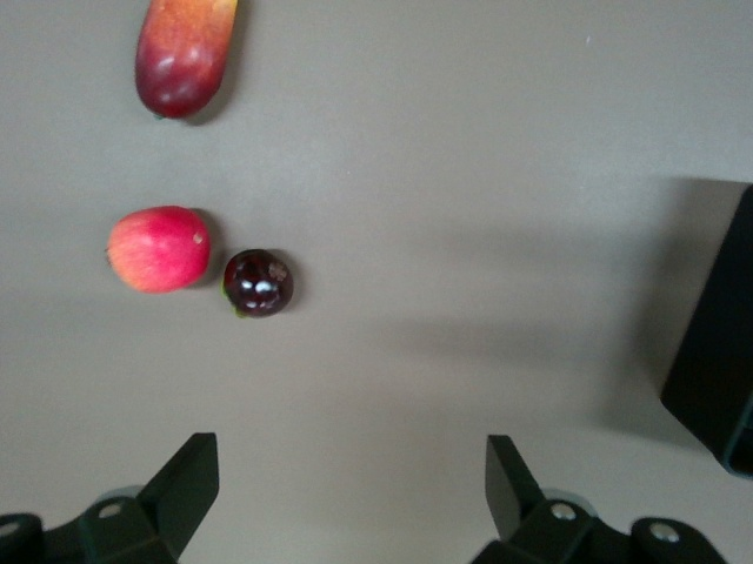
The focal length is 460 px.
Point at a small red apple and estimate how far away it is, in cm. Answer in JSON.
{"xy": [158, 247], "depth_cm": 36.2}
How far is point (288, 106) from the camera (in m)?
0.400
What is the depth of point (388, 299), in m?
0.432
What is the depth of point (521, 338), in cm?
43.7
